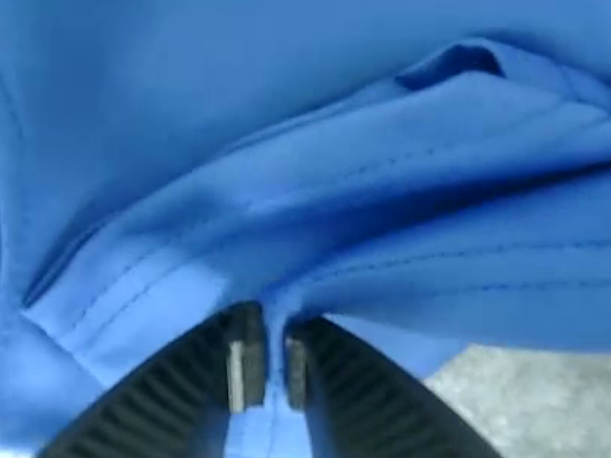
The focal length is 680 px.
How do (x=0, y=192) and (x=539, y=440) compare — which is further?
(x=539, y=440)

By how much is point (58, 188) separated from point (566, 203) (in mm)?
93

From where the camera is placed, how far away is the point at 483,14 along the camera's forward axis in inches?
4.64

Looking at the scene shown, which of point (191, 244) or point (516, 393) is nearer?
point (191, 244)

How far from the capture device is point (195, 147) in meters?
0.123

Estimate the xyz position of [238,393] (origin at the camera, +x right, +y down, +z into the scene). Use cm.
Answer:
(-1.2, 2.8, 11.9)

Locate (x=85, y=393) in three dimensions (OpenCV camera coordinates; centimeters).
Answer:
(-4.4, 3.3, 13.9)

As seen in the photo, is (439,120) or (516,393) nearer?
(439,120)

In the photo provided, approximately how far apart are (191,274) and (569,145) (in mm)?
72

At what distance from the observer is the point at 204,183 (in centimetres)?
12.2

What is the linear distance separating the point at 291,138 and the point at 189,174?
19 millimetres

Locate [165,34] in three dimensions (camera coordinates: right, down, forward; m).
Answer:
(-0.023, -0.033, 0.114)

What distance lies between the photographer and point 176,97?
0.389ft

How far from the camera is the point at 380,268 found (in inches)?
5.04

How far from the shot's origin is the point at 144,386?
10.5cm

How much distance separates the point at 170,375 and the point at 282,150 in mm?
42

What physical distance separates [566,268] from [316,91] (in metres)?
0.058

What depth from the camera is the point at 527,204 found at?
12.7 centimetres

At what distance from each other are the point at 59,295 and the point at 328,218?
0.171 feet

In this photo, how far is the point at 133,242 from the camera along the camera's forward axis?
126 millimetres

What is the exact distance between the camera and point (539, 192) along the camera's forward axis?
0.417 ft
